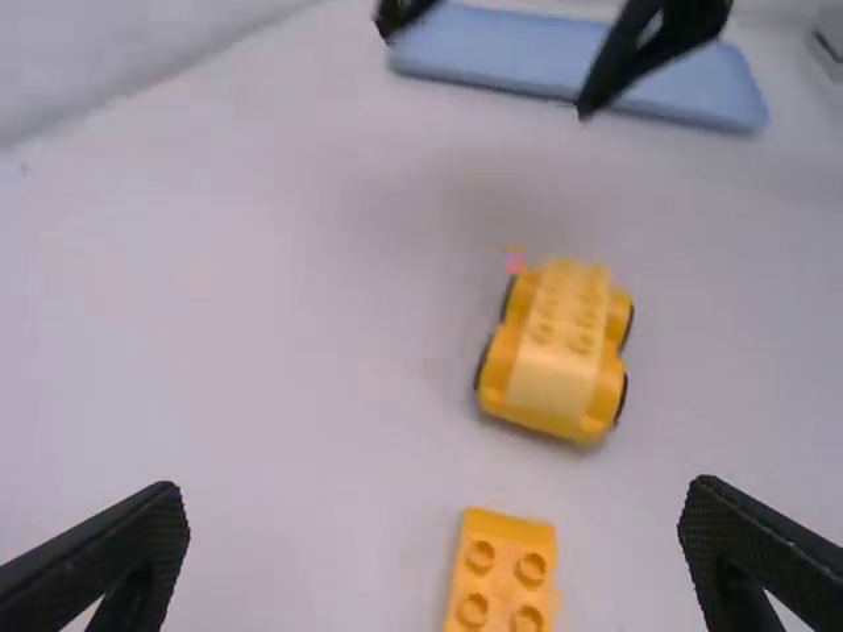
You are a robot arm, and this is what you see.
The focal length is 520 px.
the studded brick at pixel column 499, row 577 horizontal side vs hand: Right.
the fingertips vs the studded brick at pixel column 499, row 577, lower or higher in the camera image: Higher.
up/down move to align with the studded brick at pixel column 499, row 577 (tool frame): 7 centimetres down.
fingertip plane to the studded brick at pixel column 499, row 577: 4 centimetres.
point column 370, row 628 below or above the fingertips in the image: Below.
